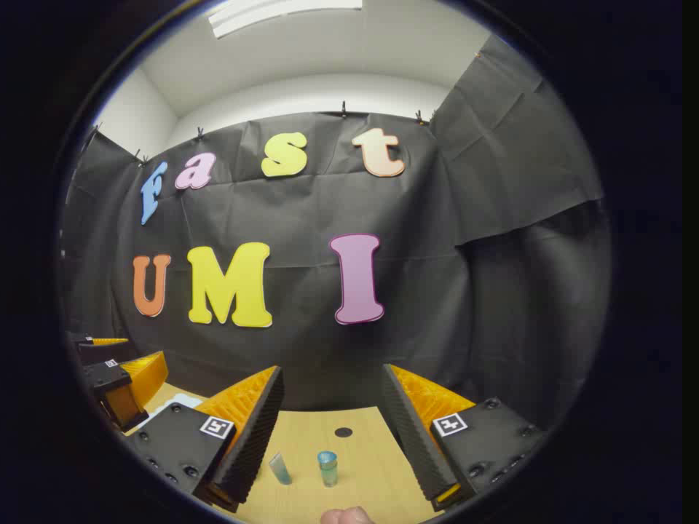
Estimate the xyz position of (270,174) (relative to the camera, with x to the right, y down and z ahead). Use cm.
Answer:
(-28.6, -38.3, 81.4)

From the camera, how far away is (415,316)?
773 mm

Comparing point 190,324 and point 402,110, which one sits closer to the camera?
point 190,324

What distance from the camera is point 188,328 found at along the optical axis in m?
0.701

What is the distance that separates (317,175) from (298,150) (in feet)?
0.536

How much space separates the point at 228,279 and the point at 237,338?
9.32 inches

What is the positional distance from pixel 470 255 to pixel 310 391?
31.71 inches

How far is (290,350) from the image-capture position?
0.717 metres

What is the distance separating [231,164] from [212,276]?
512 mm

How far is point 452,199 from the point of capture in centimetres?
86.1

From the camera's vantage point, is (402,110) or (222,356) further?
(402,110)

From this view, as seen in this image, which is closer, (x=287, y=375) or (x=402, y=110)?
(x=287, y=375)

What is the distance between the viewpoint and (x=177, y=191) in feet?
2.606

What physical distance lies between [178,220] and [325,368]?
865mm

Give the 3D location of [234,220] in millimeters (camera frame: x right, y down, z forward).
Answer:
(-404, -176, 773)

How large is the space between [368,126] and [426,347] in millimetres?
1014

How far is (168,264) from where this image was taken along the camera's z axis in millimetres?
734

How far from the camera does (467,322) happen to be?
2.602 feet

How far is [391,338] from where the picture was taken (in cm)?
75.5

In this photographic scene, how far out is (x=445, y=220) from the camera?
84.6 centimetres

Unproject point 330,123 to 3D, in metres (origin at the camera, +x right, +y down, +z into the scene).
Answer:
(-0.066, -0.681, 0.868)
